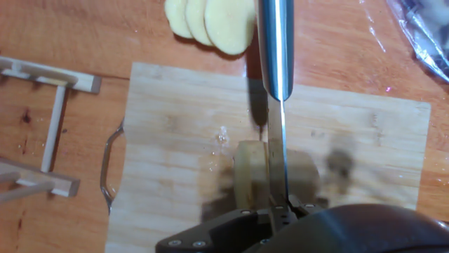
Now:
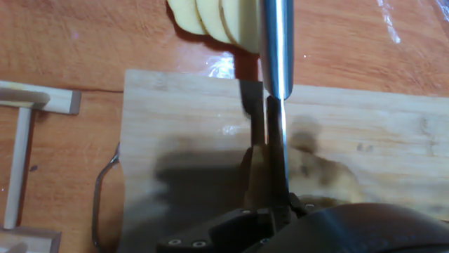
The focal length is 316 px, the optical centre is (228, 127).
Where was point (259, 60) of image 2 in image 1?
[238, 59]
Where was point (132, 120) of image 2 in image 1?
[135, 100]
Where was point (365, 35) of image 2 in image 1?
[329, 42]
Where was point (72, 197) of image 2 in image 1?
[90, 155]
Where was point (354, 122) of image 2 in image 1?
[310, 113]
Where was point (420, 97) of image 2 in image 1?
[370, 95]
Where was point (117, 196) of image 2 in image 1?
[121, 157]
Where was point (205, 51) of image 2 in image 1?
[196, 51]
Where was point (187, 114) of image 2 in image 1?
[176, 98]
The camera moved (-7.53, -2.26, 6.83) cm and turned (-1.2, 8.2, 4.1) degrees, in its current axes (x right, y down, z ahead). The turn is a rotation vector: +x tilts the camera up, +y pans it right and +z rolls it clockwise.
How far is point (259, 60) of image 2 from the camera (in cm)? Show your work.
Match in image 1: (238, 59)
Lens distortion: small
Corrected for the turn = (238, 59) rotated by (1.2, -8.2, -4.1) degrees = (187, 53)
Shift in x = 187 - 259 = -72 px
Pixels from centre = 187 - 228 = -41 px
Depth = (focal length * move right - pixels from centre * move ahead) / shift = (316 * (-7.53) - (-41) * 6.83) / (-72) = (-2379.48 - (-280.03)) / (-72) = -2099.45 / (-72) = 29.2 cm
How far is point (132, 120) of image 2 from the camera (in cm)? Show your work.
Match in image 1: (135, 100)
Lens distortion: small
Corrected for the turn = (135, 100) rotated by (1.2, -8.2, -4.1) degrees = (81, 100)
Shift in x = 81 - 132 = -51 px
Pixels from centre = 81 - 228 = -147 px
Depth = (focal length * move right - pixels from centre * move ahead) / shift = (316 * (-7.53) - (-147) * 6.83) / (-51) = (-2379.48 - (-1004.01)) / (-51) = -1375.47 / (-51) = 27.0 cm
